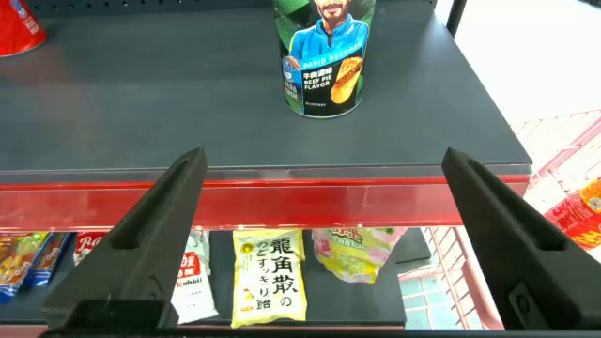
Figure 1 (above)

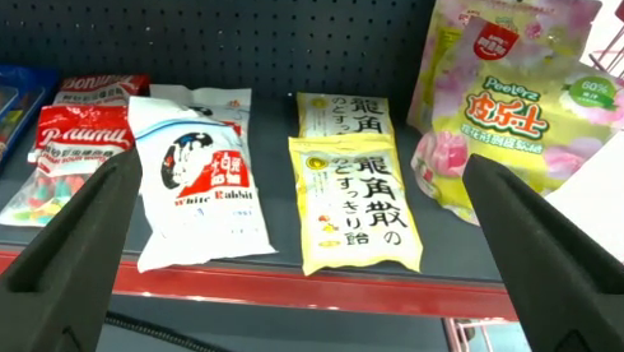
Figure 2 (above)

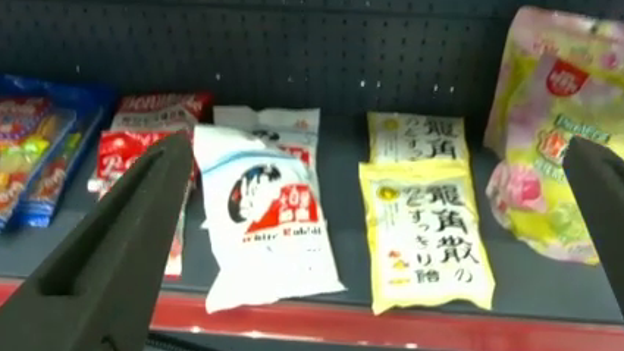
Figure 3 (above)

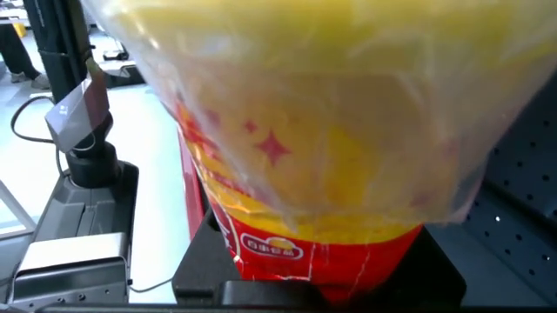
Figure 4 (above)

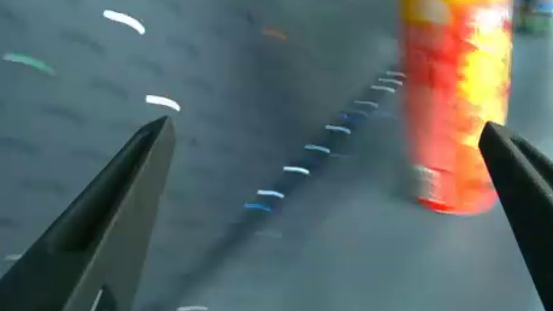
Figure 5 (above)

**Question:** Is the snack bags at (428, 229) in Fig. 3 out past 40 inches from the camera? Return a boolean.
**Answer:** false

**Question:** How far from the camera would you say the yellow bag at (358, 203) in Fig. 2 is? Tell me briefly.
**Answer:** The depth is 18.7 inches.

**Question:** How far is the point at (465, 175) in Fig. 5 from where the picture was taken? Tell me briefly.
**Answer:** It's 11.7 inches away.

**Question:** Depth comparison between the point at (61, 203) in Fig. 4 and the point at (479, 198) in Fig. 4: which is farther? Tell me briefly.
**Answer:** My answer is the point at (61, 203) in Fig. 4.

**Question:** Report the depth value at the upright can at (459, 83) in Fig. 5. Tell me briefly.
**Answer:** Estimated at 10.1 inches.

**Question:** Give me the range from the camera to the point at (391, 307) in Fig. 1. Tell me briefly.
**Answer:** I'd estimate 21.1 inches.

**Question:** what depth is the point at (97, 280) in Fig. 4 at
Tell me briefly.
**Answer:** About 16.8 inches from the camera.

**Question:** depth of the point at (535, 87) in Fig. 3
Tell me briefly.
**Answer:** About 19.0 inches.

